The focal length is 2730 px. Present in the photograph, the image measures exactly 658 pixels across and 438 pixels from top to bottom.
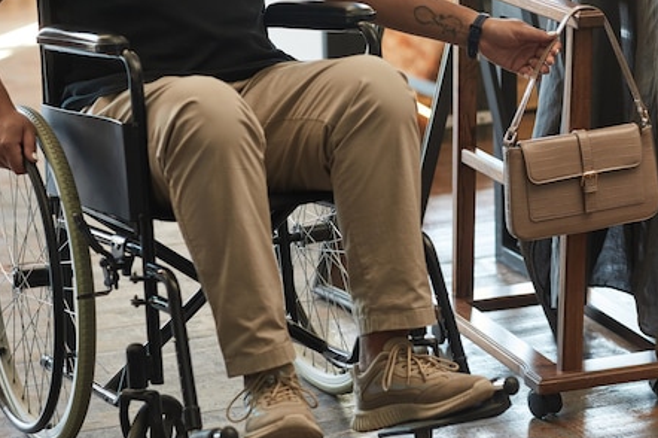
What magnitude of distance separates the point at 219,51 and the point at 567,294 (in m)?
0.73

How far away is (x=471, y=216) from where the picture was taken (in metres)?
5.02

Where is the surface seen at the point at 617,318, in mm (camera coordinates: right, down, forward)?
(537, 185, 5082)

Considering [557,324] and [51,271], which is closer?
[51,271]

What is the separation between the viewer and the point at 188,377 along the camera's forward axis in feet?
11.6

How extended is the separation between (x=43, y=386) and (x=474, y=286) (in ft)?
3.63

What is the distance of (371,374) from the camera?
3716 mm

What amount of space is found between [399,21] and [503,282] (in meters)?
1.65

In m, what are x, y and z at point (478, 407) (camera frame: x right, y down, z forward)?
(0.20, 0.25, 3.65)

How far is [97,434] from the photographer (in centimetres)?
438

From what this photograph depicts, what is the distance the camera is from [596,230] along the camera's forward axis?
4.40 metres

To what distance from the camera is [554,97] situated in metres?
4.50

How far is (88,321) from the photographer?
12.2 ft

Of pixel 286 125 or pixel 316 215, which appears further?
pixel 316 215

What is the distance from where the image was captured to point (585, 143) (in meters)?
4.04

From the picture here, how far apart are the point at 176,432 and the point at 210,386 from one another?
985 mm

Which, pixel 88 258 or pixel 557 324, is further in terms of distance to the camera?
pixel 557 324

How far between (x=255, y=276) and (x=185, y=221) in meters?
0.12

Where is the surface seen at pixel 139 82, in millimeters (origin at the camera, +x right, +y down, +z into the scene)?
(-244, -175, 3505)

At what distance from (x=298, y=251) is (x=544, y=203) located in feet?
2.99

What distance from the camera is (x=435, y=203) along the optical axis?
22.8 feet
